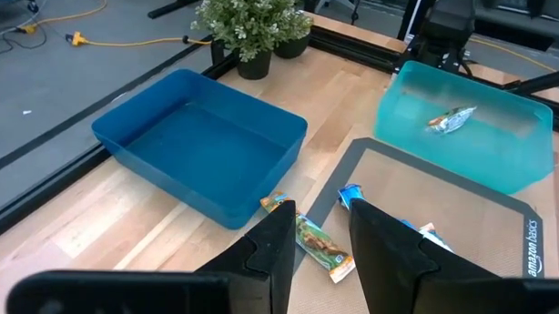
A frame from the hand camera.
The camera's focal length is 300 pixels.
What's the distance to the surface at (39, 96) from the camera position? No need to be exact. roughly 74 inches
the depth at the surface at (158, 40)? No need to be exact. roughly 97 inches
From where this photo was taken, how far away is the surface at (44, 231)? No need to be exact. roughly 14 inches
